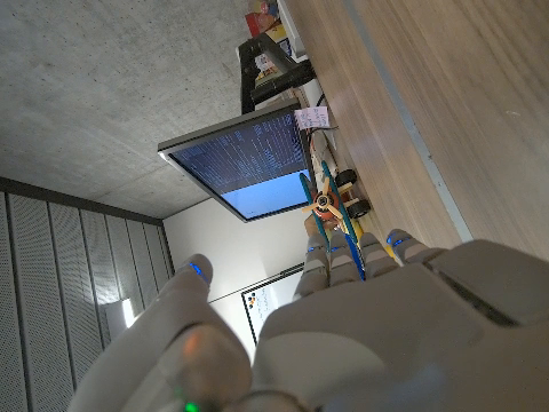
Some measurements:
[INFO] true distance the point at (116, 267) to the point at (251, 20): 175.9 cm
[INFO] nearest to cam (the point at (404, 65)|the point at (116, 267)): the point at (404, 65)
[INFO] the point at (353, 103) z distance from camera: 38.6 cm
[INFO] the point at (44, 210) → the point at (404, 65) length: 203.3 cm
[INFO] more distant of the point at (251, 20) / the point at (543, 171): the point at (251, 20)
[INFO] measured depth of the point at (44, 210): 158.9 cm
